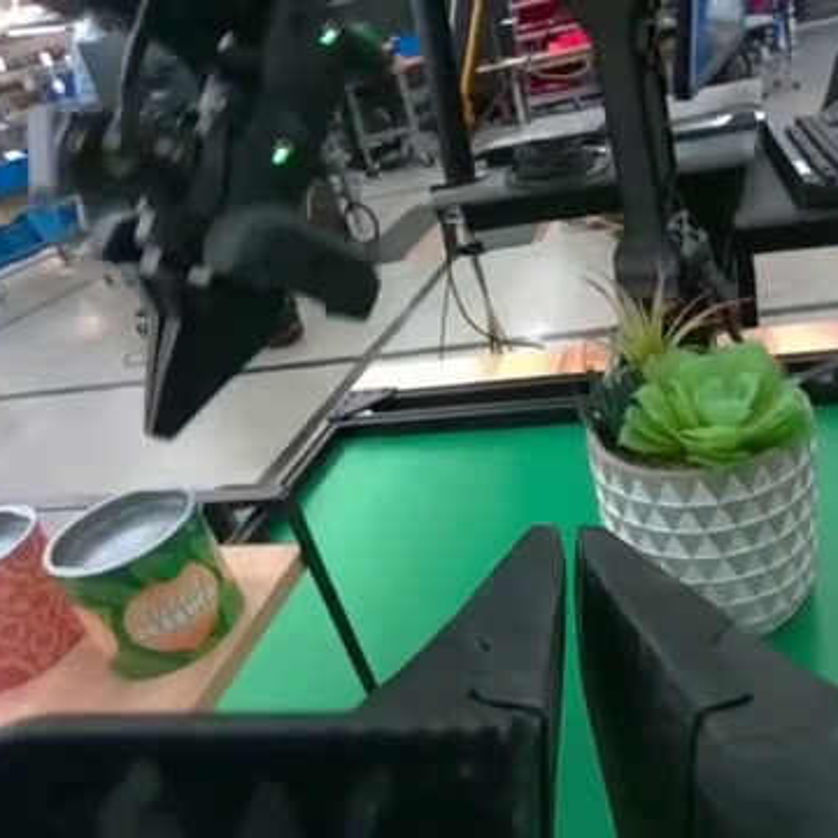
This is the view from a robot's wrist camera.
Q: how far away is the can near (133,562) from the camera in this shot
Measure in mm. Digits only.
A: 287
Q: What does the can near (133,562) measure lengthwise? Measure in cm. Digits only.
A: 8.0
